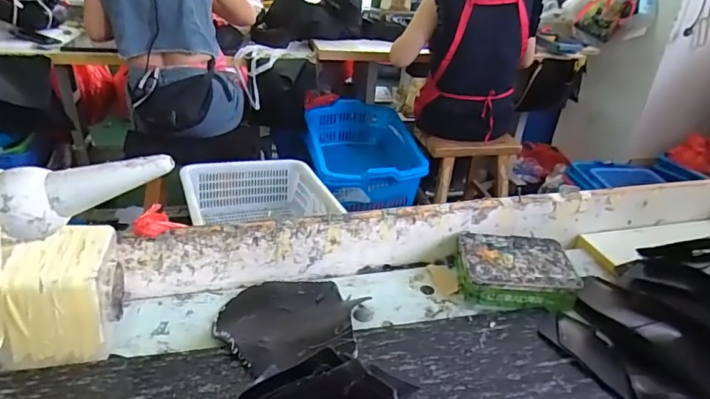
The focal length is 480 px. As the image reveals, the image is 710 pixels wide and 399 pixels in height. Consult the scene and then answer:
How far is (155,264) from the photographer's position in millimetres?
595

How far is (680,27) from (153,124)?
2.236m

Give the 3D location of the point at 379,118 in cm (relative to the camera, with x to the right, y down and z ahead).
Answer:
(11.0, -36.0, 211.8)

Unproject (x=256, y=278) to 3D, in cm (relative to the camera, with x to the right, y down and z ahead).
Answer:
(-13.3, 10.7, 64.5)

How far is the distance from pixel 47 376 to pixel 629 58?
2.621m

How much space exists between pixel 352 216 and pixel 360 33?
66.20 inches

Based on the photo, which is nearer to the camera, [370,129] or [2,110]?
[2,110]

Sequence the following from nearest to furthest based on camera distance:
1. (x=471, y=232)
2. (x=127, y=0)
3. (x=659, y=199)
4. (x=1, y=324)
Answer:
1. (x=1, y=324)
2. (x=471, y=232)
3. (x=659, y=199)
4. (x=127, y=0)

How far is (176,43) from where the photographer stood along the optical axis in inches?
57.87

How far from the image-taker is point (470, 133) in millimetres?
1828

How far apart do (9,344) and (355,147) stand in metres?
1.766

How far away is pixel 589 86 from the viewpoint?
2.559 metres

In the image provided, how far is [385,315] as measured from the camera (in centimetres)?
61.2

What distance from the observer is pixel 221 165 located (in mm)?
1326

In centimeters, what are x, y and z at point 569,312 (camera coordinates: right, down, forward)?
(29.1, 15.4, 64.4)

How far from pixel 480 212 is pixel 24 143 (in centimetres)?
196.0

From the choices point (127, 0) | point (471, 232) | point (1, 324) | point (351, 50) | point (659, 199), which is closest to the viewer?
point (1, 324)

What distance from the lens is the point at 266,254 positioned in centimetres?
63.2

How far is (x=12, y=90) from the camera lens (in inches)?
62.22

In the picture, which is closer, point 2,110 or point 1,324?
point 1,324

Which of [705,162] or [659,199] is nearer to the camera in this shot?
[659,199]

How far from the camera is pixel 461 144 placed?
186.3 cm

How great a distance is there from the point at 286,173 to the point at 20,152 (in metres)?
1.262
